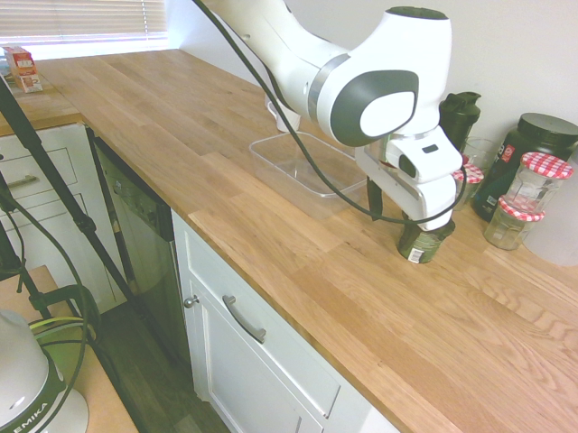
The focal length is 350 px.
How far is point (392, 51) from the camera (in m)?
0.364
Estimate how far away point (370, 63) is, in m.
0.361
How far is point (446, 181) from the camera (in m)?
0.443
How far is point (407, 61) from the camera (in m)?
0.372
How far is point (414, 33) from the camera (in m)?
0.363
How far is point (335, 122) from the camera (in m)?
0.372
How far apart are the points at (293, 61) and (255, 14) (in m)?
0.074
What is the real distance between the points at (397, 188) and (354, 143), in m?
0.150
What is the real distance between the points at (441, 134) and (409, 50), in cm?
13.2
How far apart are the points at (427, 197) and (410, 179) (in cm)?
3.3
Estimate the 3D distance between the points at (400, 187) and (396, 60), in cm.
18.6
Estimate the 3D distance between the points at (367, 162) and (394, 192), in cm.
7.8
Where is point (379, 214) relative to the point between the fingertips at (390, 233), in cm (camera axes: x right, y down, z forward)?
-1.3, -3.3, 2.2
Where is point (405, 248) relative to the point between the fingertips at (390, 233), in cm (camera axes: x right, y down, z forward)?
1.1, 2.3, -4.4
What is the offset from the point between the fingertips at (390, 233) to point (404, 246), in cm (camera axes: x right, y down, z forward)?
0.7, 1.9, -5.0
